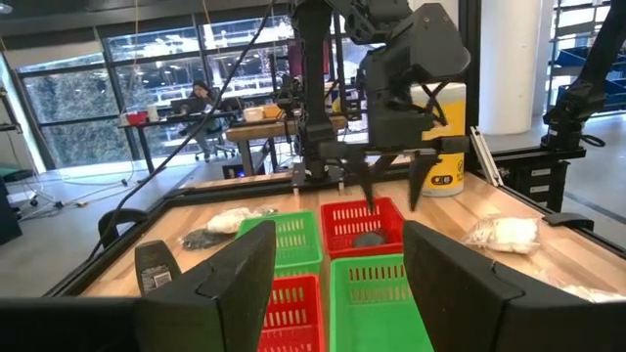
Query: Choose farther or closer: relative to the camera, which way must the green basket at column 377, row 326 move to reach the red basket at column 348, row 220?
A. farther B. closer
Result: A. farther
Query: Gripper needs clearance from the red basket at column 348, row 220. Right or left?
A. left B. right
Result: A. left
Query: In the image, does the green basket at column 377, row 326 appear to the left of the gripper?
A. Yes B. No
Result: B. No
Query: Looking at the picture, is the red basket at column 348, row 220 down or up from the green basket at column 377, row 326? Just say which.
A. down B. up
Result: B. up
